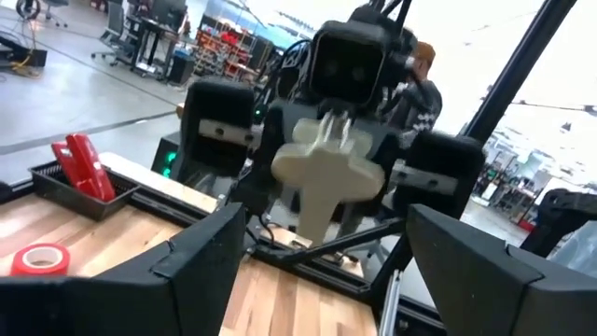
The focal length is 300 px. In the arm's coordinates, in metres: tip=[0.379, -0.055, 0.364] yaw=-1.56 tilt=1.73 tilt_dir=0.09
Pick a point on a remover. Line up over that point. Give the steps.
Remover: at (326, 173)
Spot straight below the gripper: (328, 223)
Offset right in the image ~ -0.008 m
Offset up in the image ~ 0.006 m
Image right, in the arm's axes = (cos(yaw), sin(yaw)) = (cos(-1.56), sin(-1.56)) = (0.011, -1.000)
Image up, in the arm's axes = (-sin(yaw), cos(yaw)) = (1.000, 0.011)
Move = offset right * image right + offset up * image up = -0.008 * (0.011, -1.000) + 0.006 * (1.000, 0.011) = (0.006, 0.008) m
Goal = tip + move = (0.379, -0.055) + (0.006, 0.008) = (0.385, -0.047) m
Distance to move = sqrt(0.006**2 + 0.008**2) = 0.010 m
Lined up before moving (within 0.02 m)? 0.010 < 0.02, so yes
